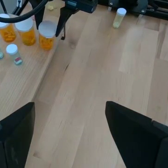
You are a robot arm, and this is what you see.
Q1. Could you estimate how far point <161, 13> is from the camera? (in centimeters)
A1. The depth is 55.4 centimeters.

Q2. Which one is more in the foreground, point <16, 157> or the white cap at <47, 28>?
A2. Point <16, 157> is nearer the lens.

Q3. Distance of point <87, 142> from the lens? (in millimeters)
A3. Approximately 373 millimeters.

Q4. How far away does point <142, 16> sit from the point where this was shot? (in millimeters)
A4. Approximately 563 millimeters.

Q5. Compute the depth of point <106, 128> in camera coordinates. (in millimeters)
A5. Roughly 392 millimeters from the viewpoint.

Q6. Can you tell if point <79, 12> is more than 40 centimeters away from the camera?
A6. Yes

